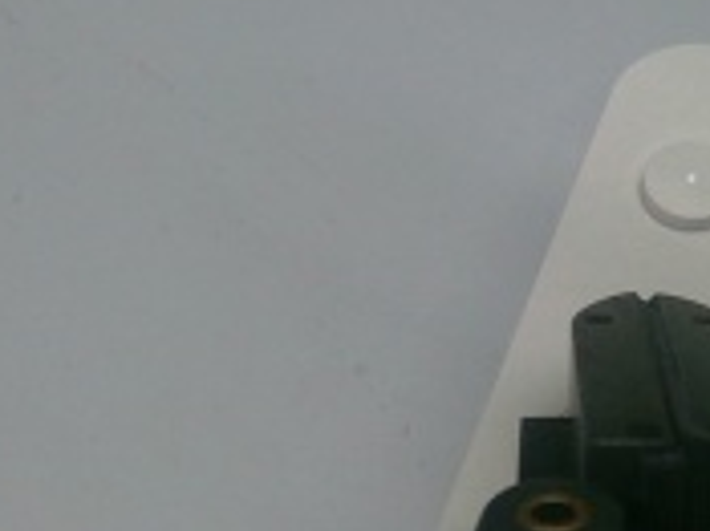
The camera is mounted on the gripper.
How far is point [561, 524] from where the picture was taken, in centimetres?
7.0cm.

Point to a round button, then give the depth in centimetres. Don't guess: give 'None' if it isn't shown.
[687, 188], 11.8cm

